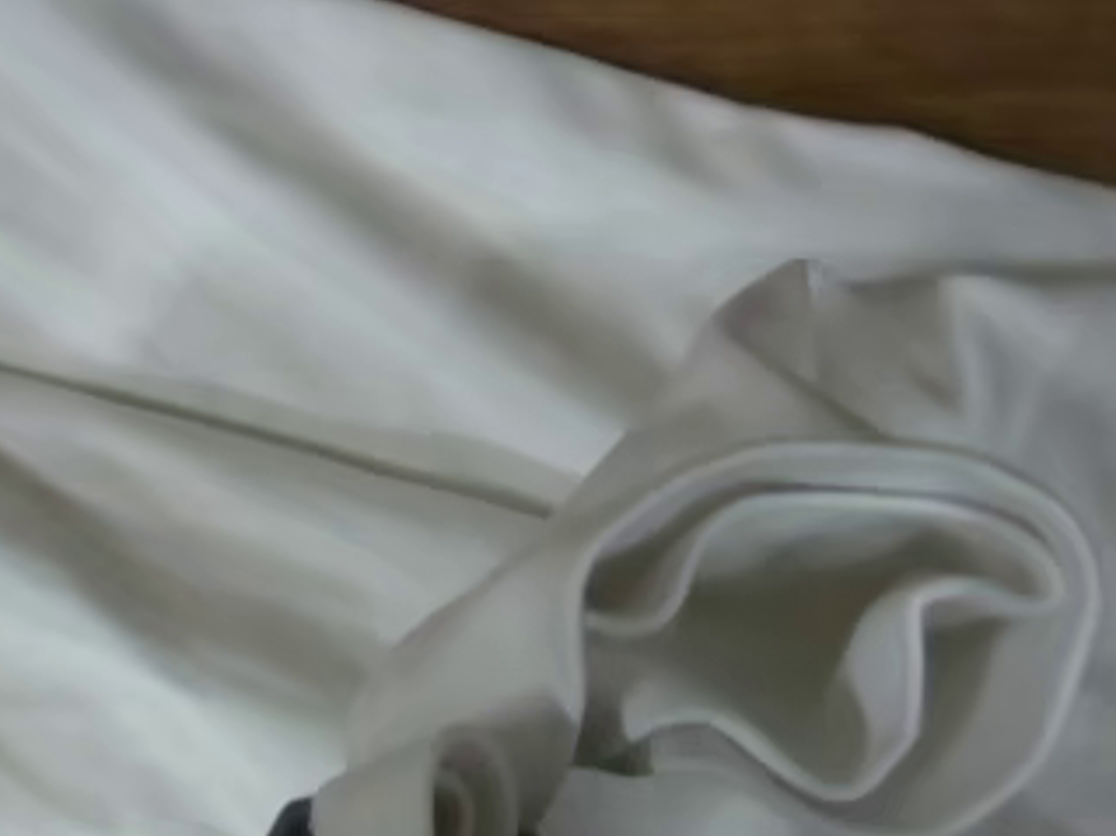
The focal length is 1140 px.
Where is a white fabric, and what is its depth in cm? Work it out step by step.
Position in the image: (5, 306)
Opposite edges: (270, 815), (467, 27)
Apparent size = √((467 - 270)² + (815 - 27)²) = 812 px
Real size ≈ 14.6 cm
Depth = focal length × real size / apparent size = 1140 × 14.6 / 812 = 20.5 cm
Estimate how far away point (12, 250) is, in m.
0.207
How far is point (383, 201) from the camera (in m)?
0.186
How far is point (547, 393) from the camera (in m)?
0.186
